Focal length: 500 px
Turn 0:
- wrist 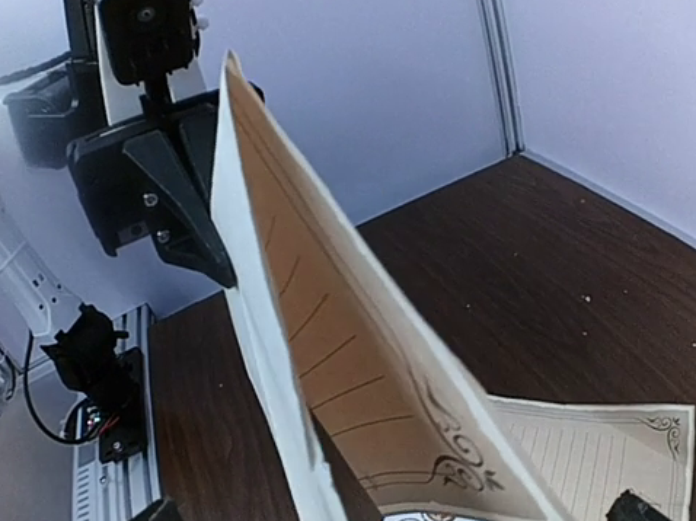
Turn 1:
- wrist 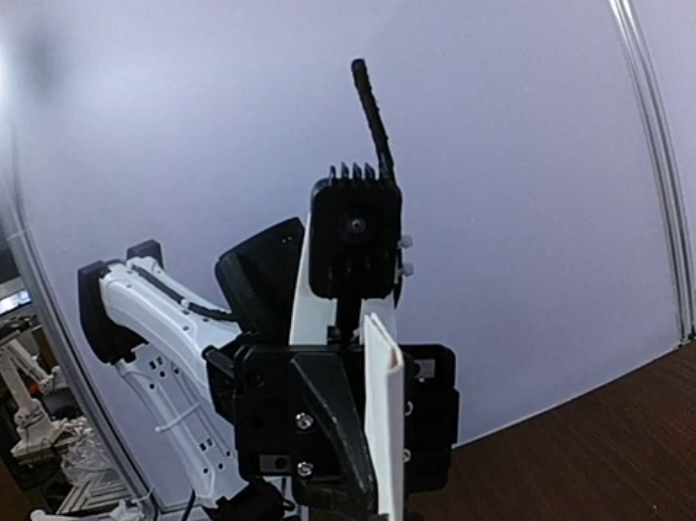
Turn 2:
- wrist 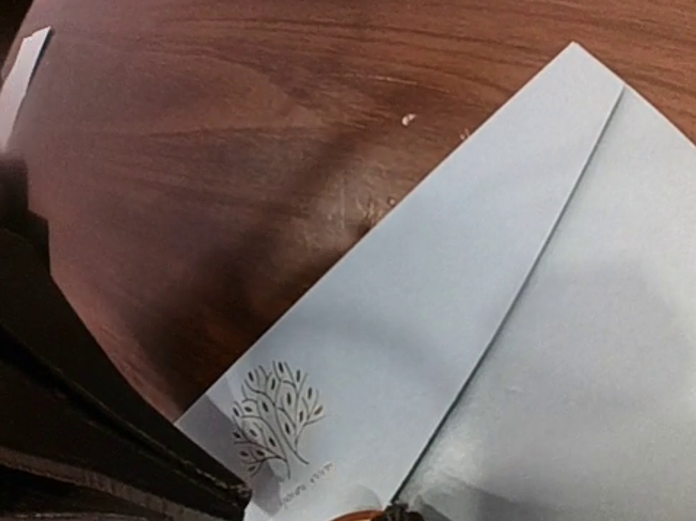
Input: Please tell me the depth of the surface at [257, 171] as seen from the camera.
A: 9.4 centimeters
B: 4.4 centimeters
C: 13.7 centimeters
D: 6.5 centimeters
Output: C
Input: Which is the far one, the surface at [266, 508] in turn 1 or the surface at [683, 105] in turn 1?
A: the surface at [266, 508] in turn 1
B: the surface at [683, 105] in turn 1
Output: B
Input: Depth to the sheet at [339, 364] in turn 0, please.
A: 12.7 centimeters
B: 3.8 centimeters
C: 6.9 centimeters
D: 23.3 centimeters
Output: A
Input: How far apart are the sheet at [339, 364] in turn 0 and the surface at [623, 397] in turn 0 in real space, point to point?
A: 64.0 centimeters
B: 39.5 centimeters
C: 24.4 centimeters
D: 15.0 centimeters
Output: B
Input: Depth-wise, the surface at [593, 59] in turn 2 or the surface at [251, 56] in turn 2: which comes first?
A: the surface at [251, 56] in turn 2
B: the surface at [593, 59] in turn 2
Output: B
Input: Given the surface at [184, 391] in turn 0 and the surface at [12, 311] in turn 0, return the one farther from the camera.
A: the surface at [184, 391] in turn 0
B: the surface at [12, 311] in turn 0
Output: B
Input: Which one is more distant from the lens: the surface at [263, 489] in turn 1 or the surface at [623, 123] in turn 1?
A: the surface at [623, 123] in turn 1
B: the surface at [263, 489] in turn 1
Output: A
